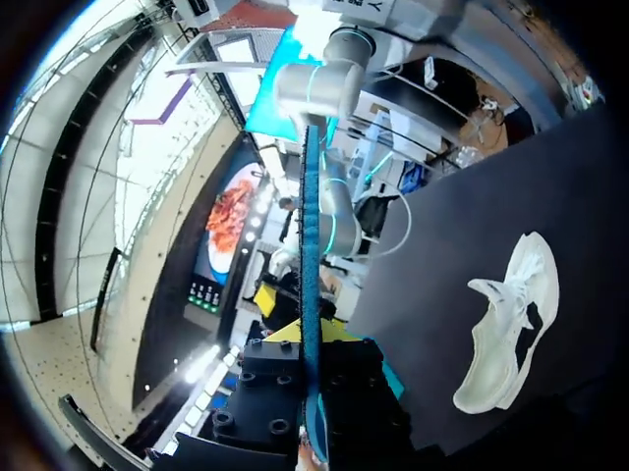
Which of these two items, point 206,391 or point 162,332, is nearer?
point 206,391

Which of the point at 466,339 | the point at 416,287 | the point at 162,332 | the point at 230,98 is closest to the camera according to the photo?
the point at 466,339

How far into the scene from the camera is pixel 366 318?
869 millimetres

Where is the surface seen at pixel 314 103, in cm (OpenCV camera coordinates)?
(0.5, -28.1, 35.9)

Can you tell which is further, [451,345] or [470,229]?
[470,229]

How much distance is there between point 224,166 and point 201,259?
307.5 centimetres

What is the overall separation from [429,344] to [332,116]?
584mm

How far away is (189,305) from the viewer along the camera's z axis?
5.843 metres

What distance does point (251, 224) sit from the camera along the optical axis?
625.6cm

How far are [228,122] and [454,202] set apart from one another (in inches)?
254.48

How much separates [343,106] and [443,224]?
17.41 inches

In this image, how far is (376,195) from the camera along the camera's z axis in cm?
168.9

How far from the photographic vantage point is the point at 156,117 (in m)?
1.309

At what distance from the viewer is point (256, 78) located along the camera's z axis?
100.68 inches

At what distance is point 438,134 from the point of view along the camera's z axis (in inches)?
63.10

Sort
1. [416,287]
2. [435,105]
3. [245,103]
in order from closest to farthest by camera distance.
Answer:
[416,287] < [435,105] < [245,103]

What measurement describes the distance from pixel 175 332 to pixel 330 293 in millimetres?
6137

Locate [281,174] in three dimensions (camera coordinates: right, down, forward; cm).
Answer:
(-93.4, -201.6, 605.1)

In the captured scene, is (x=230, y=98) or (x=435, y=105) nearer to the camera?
(x=435, y=105)

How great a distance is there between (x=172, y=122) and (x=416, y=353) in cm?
546.6

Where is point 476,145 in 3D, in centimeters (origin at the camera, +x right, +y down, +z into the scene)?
(144.5, -83.8, 126.3)

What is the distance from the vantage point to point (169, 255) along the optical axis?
4.901m

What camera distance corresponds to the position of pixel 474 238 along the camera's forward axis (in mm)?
390
